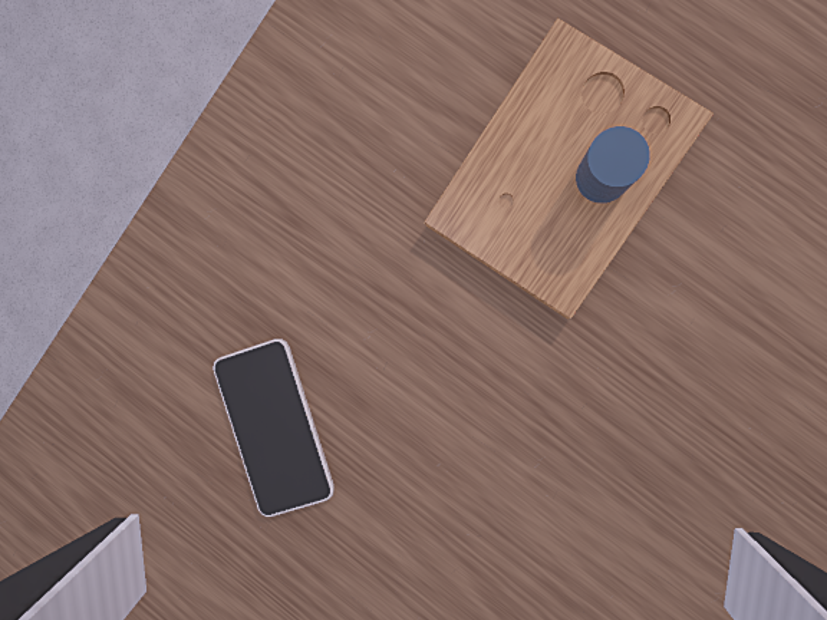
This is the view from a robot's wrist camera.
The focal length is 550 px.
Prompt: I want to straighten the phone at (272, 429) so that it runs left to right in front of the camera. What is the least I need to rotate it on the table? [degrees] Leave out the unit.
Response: 72

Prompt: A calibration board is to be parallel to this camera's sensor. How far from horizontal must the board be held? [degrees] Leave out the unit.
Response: 8

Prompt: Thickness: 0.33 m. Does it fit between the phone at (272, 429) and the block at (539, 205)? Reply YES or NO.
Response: NO.

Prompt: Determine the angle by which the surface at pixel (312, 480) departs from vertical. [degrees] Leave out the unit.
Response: 90

